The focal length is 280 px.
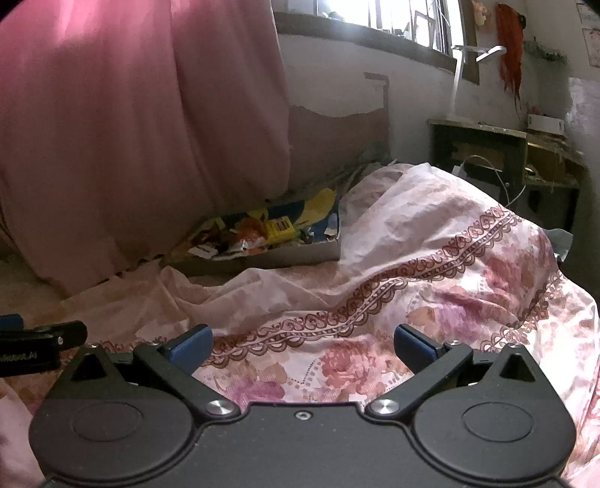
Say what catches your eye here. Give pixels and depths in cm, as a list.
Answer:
- dark wooden desk (506, 153): 63.1 cm
- rumpled floral quilt (450, 262): 40.2 cm
- pink curtain (139, 123): 48.3 cm
- shallow cardboard box (300, 255): 45.5 cm

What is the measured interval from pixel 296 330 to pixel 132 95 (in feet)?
1.889

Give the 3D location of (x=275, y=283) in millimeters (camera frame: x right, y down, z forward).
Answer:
(-42, 35, 406)

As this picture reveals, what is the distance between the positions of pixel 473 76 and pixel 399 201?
94.2cm

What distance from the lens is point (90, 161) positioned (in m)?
0.471

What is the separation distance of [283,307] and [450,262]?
0.269 metres

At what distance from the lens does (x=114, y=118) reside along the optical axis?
45.1 centimetres

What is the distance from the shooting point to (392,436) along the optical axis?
0.047 m

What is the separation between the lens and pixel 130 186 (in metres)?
0.543

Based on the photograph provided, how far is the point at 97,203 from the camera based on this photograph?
51.7 cm

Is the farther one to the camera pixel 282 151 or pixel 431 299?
pixel 282 151

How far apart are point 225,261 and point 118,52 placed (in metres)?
0.525

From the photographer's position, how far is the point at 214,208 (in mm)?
706

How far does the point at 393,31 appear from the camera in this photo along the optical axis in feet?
2.367

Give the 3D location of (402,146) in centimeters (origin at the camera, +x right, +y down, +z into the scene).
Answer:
(33.8, -38.6, 86.4)

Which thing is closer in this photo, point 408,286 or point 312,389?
point 312,389

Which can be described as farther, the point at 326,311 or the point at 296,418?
the point at 326,311

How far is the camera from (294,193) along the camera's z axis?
28.19 inches
